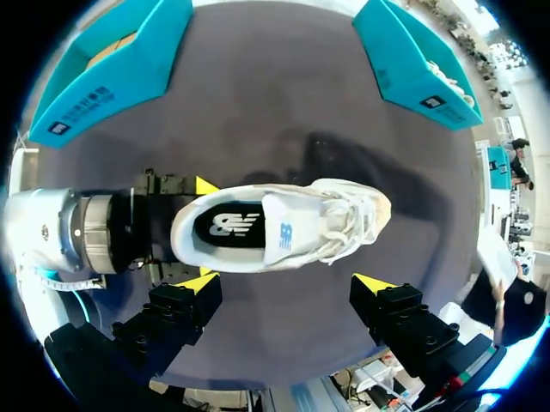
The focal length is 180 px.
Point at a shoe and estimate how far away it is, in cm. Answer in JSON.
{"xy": [254, 227], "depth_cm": 21.7}
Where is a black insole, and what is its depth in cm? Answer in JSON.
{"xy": [234, 223], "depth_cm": 20.9}
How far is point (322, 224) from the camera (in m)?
0.177
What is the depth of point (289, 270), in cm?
26.8
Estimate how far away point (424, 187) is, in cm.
32.8
